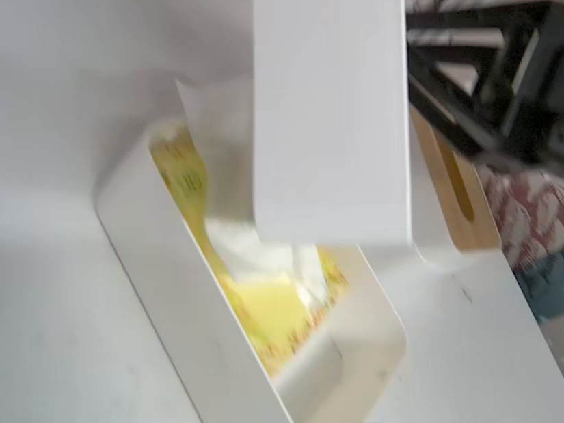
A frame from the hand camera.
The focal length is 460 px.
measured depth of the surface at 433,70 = 21.8 centimetres
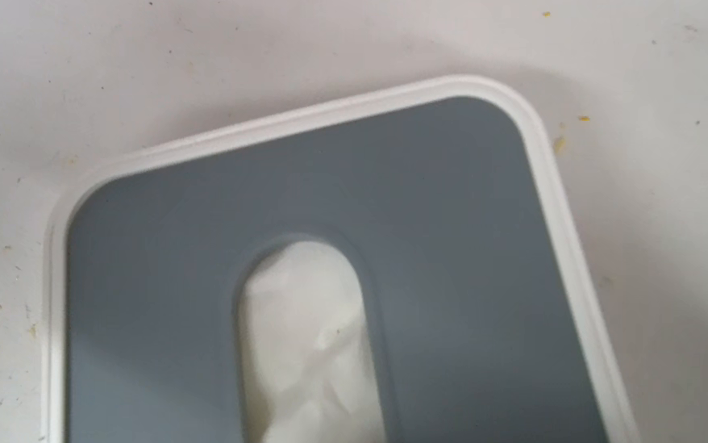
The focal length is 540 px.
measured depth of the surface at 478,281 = 11.6 centimetres
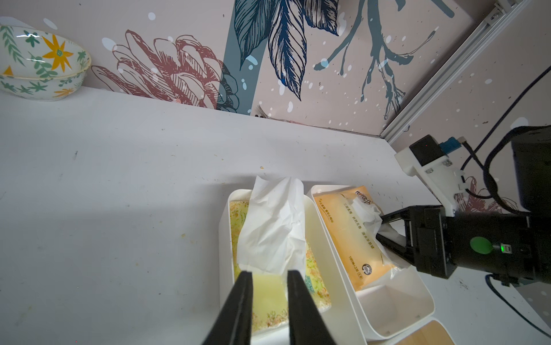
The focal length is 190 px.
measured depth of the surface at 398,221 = 25.9 centimetres
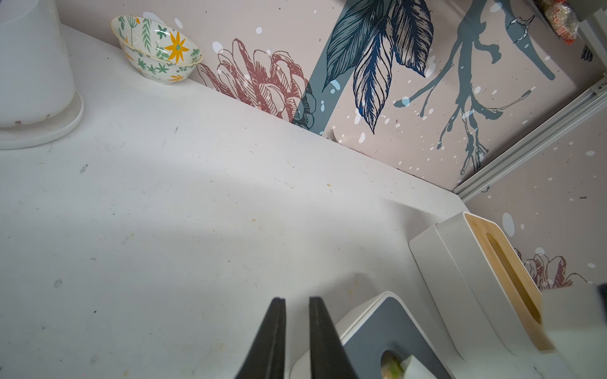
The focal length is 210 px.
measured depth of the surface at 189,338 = 17.4 centimetres
